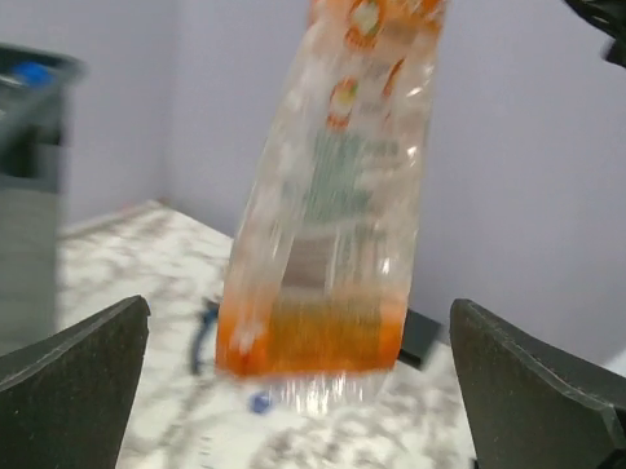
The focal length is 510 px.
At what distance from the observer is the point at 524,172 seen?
27.11 inches

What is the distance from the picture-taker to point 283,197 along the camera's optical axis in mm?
182

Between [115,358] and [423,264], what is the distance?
2.356 ft

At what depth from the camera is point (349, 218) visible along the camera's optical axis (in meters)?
0.20

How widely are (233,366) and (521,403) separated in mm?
131

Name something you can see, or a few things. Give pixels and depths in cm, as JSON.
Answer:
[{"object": "bottle", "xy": [336, 189], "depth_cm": 18.9}]

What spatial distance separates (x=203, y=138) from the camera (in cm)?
96.6

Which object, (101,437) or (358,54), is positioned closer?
(101,437)

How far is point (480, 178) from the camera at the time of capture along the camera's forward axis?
72.2cm

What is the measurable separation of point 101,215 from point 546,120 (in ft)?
2.47

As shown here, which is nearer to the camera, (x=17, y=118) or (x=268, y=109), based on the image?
(x=17, y=118)

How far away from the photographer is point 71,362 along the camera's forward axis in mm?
104

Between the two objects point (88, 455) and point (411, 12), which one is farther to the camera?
point (411, 12)

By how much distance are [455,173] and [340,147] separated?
0.59 metres

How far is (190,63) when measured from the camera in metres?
0.93

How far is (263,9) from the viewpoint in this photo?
2.686 feet

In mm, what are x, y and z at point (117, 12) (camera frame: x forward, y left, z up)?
(794, 304, 345)

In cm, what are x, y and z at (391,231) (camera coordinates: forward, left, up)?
(20.9, -3.2, 0.1)
